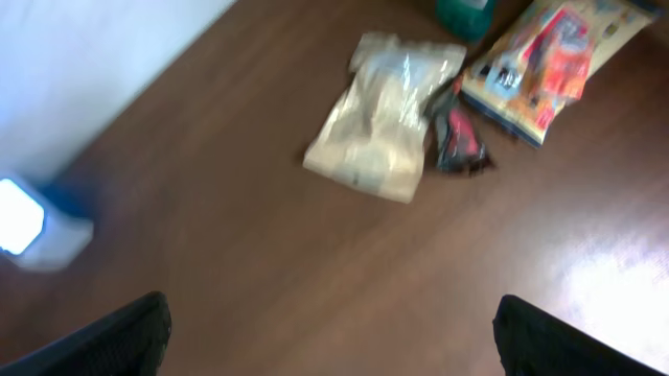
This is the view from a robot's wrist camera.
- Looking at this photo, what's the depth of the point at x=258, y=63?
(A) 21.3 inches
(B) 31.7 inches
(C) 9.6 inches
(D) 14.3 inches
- A
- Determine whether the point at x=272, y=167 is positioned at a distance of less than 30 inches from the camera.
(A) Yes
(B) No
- A
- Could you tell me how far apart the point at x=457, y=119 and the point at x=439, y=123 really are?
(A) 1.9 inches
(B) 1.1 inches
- B
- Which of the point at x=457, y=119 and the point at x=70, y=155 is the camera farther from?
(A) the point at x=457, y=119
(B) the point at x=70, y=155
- B
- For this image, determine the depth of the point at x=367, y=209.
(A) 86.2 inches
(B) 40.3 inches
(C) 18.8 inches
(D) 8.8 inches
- C
